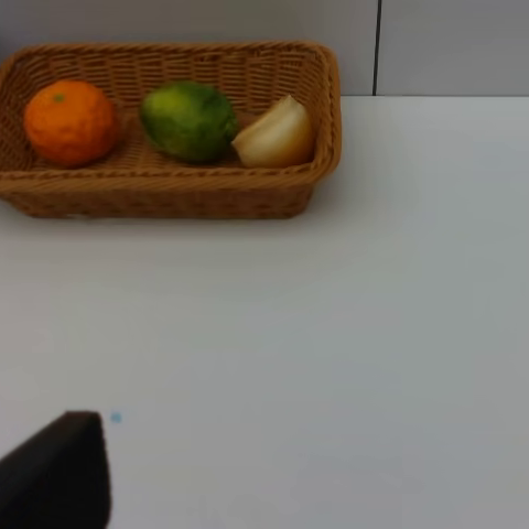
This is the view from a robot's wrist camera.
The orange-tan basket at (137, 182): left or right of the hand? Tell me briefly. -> In this image, the orange-tan basket at (137, 182) sits on the gripper's left.
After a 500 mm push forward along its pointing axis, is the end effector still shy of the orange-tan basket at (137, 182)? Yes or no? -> No
